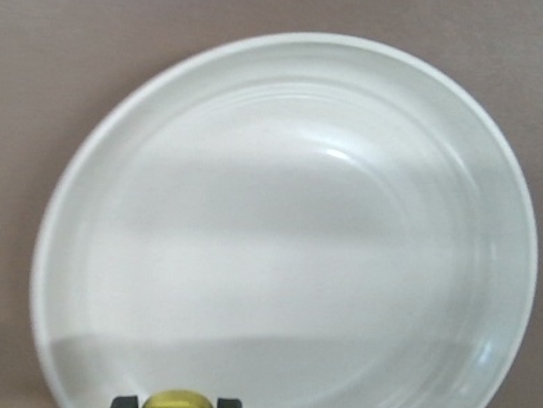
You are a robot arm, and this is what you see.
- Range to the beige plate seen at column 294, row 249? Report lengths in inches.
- Maybe 8.8 inches.
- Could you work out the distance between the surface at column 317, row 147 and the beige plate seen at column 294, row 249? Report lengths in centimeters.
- It's about 4.3 centimeters.
